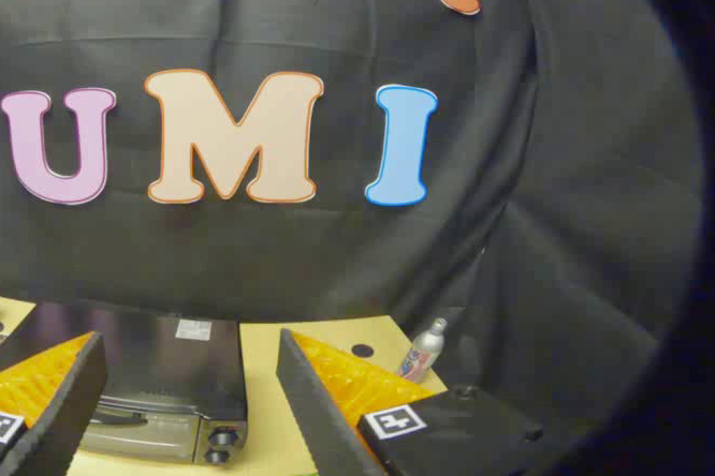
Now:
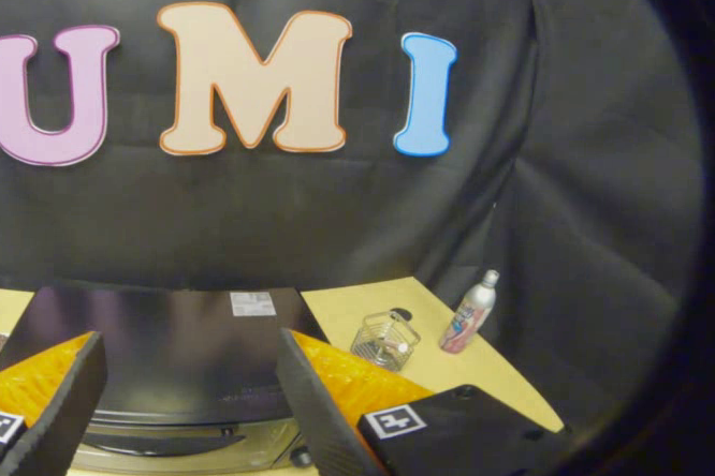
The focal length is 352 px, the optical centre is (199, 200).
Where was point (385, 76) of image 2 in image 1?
[359, 129]
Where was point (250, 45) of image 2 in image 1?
[225, 108]
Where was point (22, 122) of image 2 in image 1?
[39, 166]
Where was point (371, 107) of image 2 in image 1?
[345, 159]
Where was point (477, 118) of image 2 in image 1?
[459, 164]
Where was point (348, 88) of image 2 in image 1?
[320, 142]
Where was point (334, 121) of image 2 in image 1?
[304, 175]
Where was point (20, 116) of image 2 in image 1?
[38, 161]
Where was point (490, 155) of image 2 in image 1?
[474, 200]
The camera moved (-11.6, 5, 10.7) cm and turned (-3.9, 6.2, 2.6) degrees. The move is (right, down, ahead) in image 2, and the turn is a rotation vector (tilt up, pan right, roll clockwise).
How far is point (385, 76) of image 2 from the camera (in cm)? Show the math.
Match in image 1: (359, 129)
Lens distortion: too large to triangulate
Depth ≈ 58.4 cm
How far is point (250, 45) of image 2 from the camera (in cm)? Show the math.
Match in image 1: (225, 108)
Lens distortion: too large to triangulate
Depth ≈ 55.0 cm
